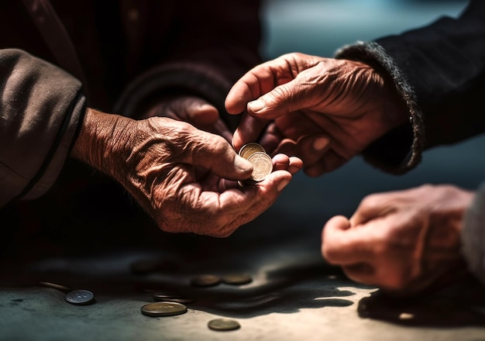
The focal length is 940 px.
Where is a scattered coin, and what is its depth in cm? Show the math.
Pixel: (163, 309)
Edge pixels: (141, 310), (186, 308)
Size in pixels = √((186 - 141)² + (310 - 308)²) = 45 px
Actual size ≈ 2.5 cm
Depth = focal length × actual size / size in pixels = 940 × 2.5 / 45 = 52.2 cm
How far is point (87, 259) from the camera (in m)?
0.650
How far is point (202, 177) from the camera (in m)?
0.571
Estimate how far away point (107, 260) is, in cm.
65.3
